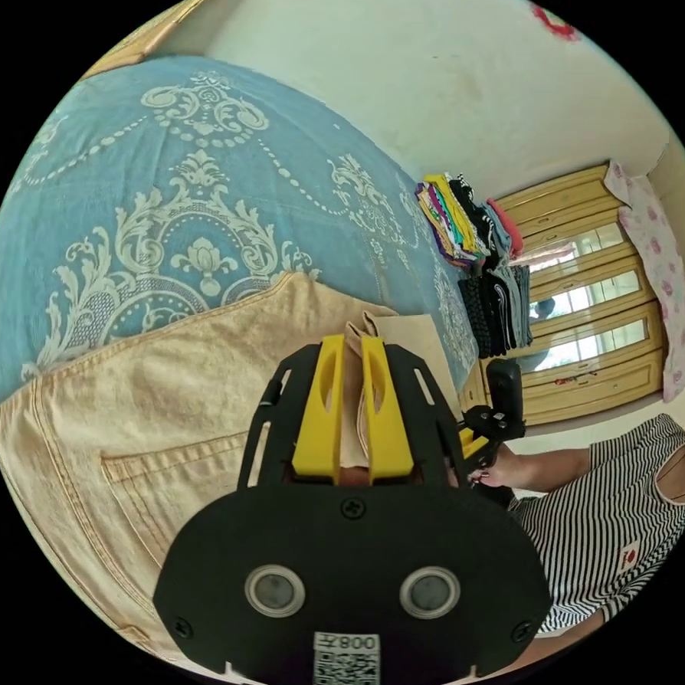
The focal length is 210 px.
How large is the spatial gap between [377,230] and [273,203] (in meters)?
0.456

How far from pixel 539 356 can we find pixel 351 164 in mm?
3125

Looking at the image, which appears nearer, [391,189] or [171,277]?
[171,277]

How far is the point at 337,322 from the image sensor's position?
1.506ft

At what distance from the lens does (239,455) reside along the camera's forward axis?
0.817 feet

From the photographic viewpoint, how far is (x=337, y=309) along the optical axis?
0.463 meters

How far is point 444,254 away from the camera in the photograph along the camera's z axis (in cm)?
144.9

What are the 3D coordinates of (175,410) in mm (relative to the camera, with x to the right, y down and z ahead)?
(-196, 77, 200)

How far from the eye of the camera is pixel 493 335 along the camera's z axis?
1492 mm

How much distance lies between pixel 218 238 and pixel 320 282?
23.7 centimetres

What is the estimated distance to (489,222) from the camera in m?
1.154

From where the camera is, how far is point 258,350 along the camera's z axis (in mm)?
278

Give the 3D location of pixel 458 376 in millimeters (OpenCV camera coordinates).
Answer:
(595, 174, 996)

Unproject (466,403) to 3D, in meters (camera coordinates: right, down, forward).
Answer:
(1.925, 0.948, 2.931)

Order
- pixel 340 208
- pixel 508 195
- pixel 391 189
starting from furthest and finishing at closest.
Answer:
pixel 508 195 > pixel 391 189 > pixel 340 208

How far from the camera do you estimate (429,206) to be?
1.386m

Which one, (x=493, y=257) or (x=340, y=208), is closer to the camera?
(x=340, y=208)

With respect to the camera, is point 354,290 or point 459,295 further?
point 459,295

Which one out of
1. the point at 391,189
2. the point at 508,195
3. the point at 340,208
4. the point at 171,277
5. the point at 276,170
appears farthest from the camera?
the point at 508,195

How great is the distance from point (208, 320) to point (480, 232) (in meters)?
1.678

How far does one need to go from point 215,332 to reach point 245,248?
201 mm

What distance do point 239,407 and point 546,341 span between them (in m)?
3.303

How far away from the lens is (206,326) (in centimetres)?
23.7
